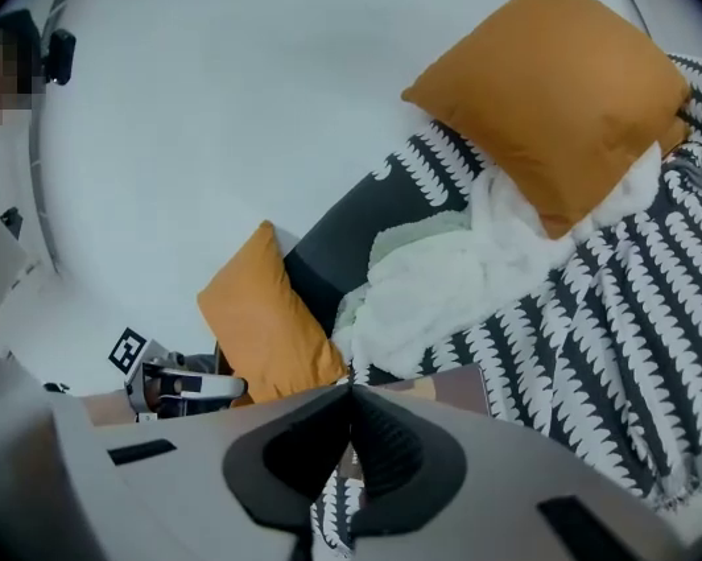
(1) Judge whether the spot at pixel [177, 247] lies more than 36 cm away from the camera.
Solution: Yes
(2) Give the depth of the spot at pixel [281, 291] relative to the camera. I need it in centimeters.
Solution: The camera is 49.0 cm from the spot at pixel [281, 291].
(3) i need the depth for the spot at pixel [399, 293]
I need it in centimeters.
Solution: About 40.2 cm.
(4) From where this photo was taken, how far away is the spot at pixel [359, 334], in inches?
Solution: Roughly 18.4 in.
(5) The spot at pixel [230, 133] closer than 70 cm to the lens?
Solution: Yes
